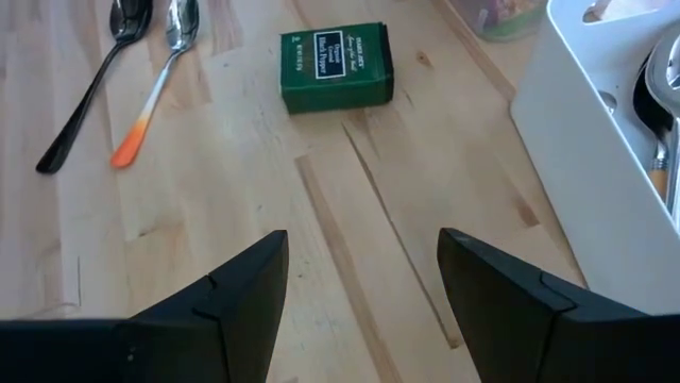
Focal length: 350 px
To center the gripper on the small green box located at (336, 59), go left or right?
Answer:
left
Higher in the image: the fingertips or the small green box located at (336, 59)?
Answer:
the small green box located at (336, 59)
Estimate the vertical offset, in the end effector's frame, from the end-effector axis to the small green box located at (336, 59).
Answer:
0.057 m up
